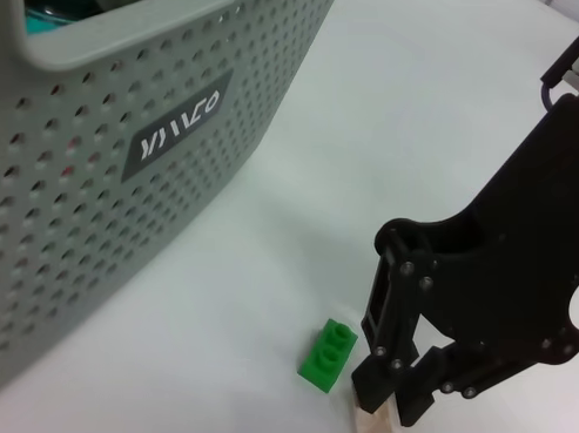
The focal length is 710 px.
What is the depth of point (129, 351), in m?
0.29
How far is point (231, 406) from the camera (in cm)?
28.4
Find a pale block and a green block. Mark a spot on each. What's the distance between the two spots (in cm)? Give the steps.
Pale block: at (375, 428), depth ≈ 29.4 cm
Green block: at (328, 353), depth ≈ 30.7 cm
Offset across the image ≈ 3.2 cm
Depth offset = 30.7 - 29.4 = 1.3 cm
Distance = √(offset across the image² + depth offset²) = √(3.2² + 1.3²) = 3.5 cm
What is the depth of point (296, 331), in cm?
32.2
